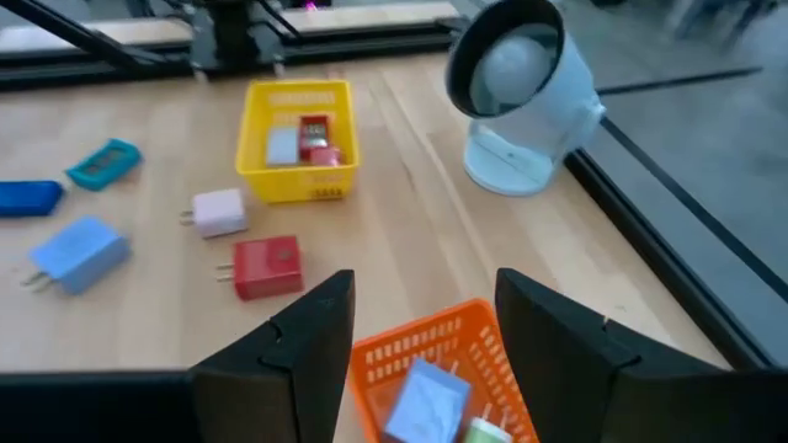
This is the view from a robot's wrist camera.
In a left-right mirrored copy of the photo, which side of the red charger block at 266,259 is the light blue block at 89,247 on, left or right? Right
Where should a highlight box go to cover the red charger block at 266,259, left or right? Left
Swinging the camera to the left, is the light blue block at 89,247 lost from view later or earlier than the middle of the current shot? Later
